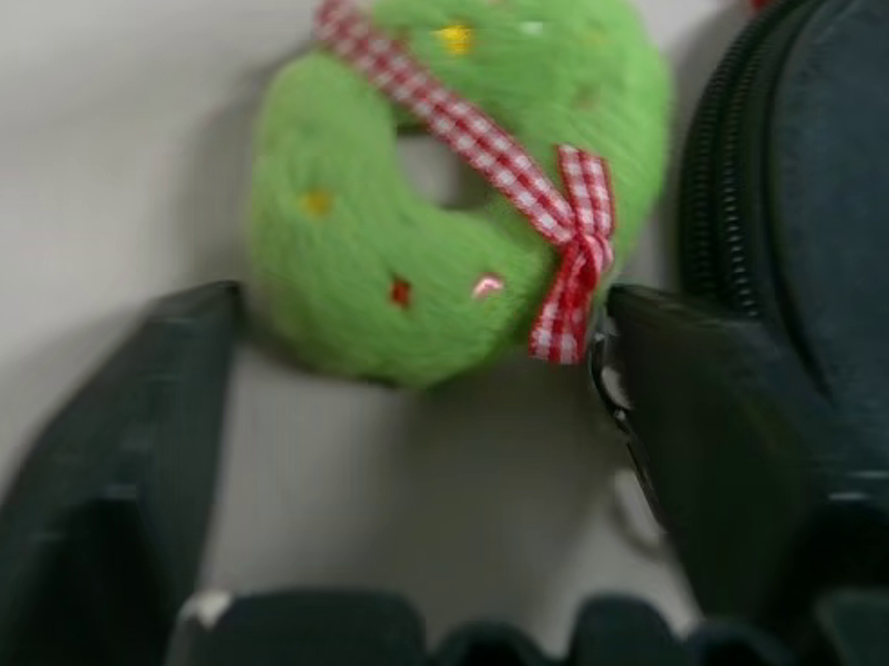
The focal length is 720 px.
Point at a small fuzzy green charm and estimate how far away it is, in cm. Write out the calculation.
Pixel: (527, 66)
Endpoints: (258, 149), (657, 193)
Apparent size = sqrt((657 - 258)^2 + (193 - 149)^2) = 401 px
Physical size ≈ 5.7 cm
Depth = focal length * physical size / apparent size = 720 * 5.7 / 401 = 10.2 cm
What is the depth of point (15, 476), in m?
0.064
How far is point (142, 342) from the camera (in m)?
0.079
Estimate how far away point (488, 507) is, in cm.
9.8
